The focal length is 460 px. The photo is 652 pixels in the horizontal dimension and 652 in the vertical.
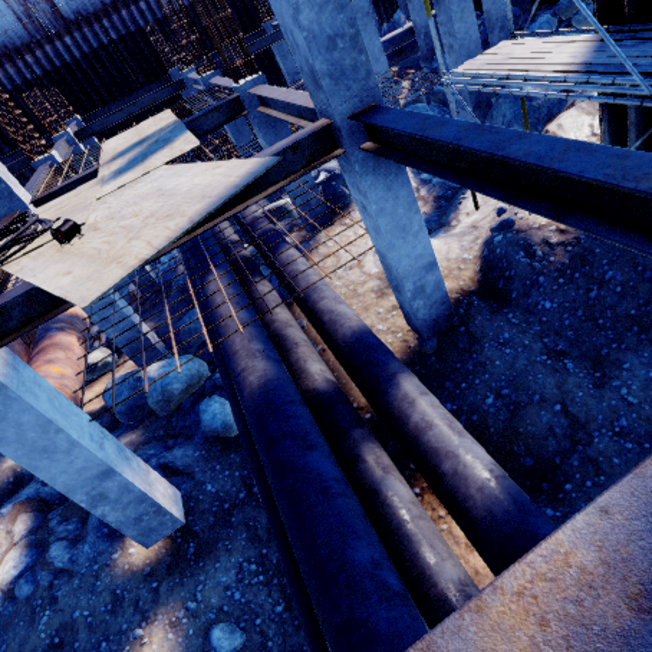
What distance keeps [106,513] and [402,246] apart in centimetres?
521

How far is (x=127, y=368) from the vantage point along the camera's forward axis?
13.7m

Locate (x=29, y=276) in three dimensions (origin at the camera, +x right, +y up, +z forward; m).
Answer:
(-3.07, 0.53, 5.13)

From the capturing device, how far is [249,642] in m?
6.16

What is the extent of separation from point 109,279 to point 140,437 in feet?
21.1

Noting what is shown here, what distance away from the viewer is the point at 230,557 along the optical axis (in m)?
7.00

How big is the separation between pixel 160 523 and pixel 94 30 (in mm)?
25736

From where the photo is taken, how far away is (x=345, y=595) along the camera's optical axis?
3363 millimetres

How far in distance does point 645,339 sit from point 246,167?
16.5 ft

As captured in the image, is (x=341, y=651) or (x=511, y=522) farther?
(x=511, y=522)

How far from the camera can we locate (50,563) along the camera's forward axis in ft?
24.8

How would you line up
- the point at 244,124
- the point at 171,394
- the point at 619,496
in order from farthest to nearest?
the point at 244,124 > the point at 171,394 > the point at 619,496

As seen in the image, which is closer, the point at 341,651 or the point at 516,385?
the point at 341,651

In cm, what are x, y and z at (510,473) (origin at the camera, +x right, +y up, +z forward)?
(227, -179, 548)

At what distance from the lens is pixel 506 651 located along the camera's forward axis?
1.10m

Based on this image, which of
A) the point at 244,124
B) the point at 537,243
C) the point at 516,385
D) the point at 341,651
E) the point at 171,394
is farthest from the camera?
the point at 244,124

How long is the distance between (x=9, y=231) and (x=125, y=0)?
22.8 meters

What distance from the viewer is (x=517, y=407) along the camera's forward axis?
5798mm

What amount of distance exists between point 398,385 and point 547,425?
189 cm

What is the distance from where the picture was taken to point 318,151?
536 centimetres

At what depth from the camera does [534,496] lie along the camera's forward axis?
17.1ft

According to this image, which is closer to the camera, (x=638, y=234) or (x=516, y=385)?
(x=638, y=234)

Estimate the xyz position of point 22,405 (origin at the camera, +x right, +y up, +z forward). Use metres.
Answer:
(-3.21, -0.84, 5.30)
